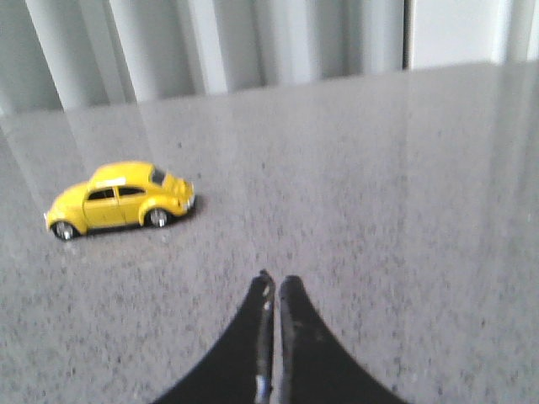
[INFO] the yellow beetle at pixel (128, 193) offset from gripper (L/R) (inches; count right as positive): -4.0
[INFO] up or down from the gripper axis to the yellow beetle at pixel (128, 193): down
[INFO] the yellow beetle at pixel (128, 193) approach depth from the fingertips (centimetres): 18.4
